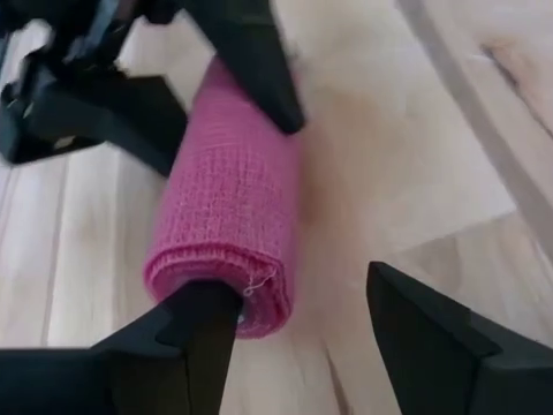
which is nearer, the spot at (x=427, y=385) or the spot at (x=453, y=75)
1. the spot at (x=453, y=75)
2. the spot at (x=427, y=385)
2

Say the depth of the spot at (x=440, y=167).
1. 8.7 inches
2. 2.8 inches
3. 5.0 inches
4. 1.6 inches
3

Please report the distance between the lens and the spot at (x=508, y=229).
1. 4.3 inches
2. 2.8 inches
1

Depth comparison between the spot at (x=372, y=376) and the spot at (x=42, y=338): which is farther?
1. the spot at (x=372, y=376)
2. the spot at (x=42, y=338)
2

Please estimate how far the spot at (x=345, y=269) lies from the spot at (x=508, y=229).
1. 2.0 inches
2. 3.0 inches
3. 1.3 inches
1

9 inches — is the spot at (x=345, y=269) closer than that to the camera?
1. No
2. Yes
2

how far is it the spot at (x=372, y=376) to the spot at (x=42, y=338)
1. 3.7 inches
2. 12.9 inches
3. 6.9 inches
4. 2.0 inches
3

